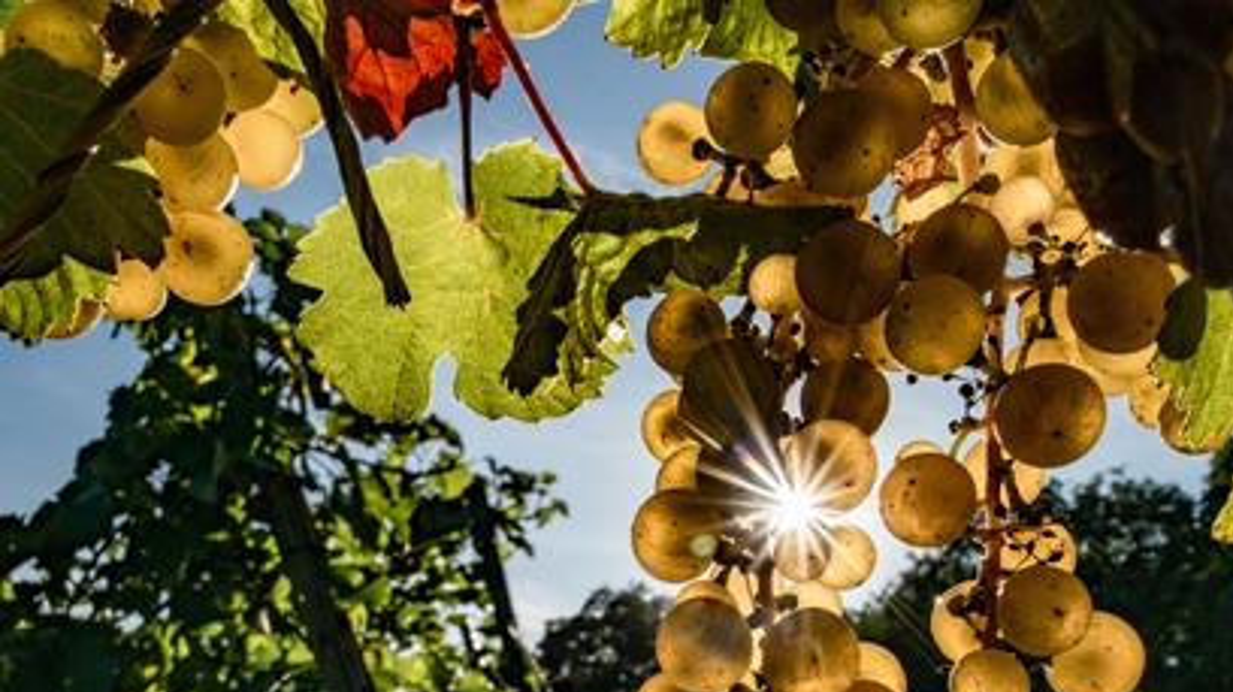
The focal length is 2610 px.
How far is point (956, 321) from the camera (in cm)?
34.1
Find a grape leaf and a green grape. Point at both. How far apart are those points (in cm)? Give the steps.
Grape leaf: at (639, 267), depth ≈ 38.4 cm
Green grape: at (1050, 415), depth ≈ 35.0 cm
Offset across the image ≈ 6.0 cm
Depth offset = 38.4 - 35.0 = 3.4 cm
Total distance = √(offset across the image² + depth offset²) = √(6.0² + 3.4²) = 6.9 cm
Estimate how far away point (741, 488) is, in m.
0.341
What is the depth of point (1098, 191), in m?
0.251
